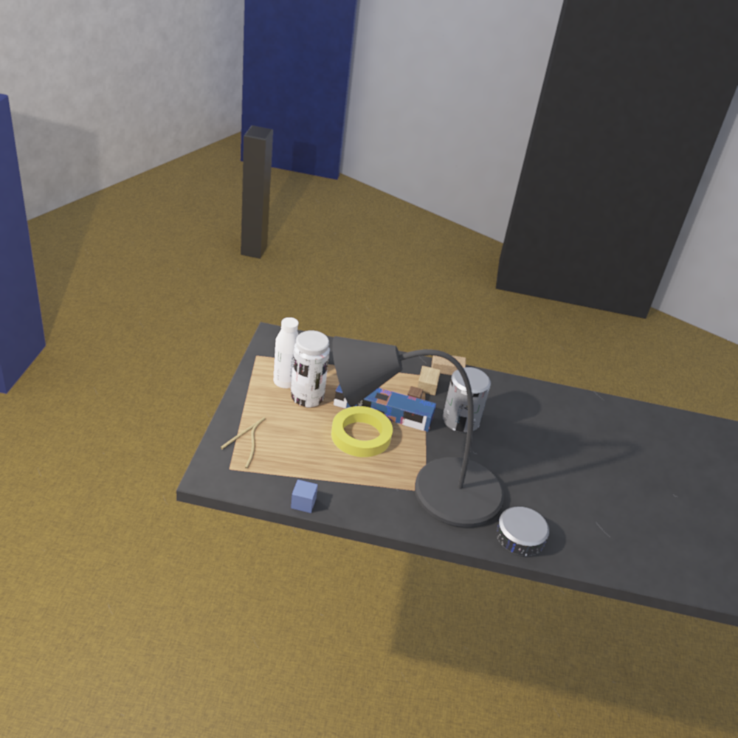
I need to know: is the bottle at (285,353) over 2.2 meters from the camera? Answer in JSON.
Answer:
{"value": false}
I need to know which of the spot at pixel (370,401) and the spot at pixel (10,198) is farther from the camera. Answer in JSON.
Answer:
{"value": "spot at pixel (10,198)"}
What distance separates the block at (415,392) from the camera in m? Answer in JSON.
Answer:
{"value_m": 1.72}
Can you measure the can at (522,531) to the spot at pixel (198,431) in m? Answer in JSON.
Answer:
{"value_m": 1.61}
Of the spot at pixel (198,431) and the can at (522,531), which one is farther from the camera? Answer in JSON.
Answer:
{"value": "spot at pixel (198,431)"}
depth of the spot at pixel (285,354)
I need it in m. Answer in JSON.
Answer:
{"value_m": 1.66}
Looking at this photo, what's the depth of the spot at pixel (447,341) in m? Answer in JSON.
Answer:
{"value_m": 3.38}
How far is the spot at pixel (229,440) from where the picture was taken in m? Answer in JSON.
Answer:
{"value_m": 1.57}
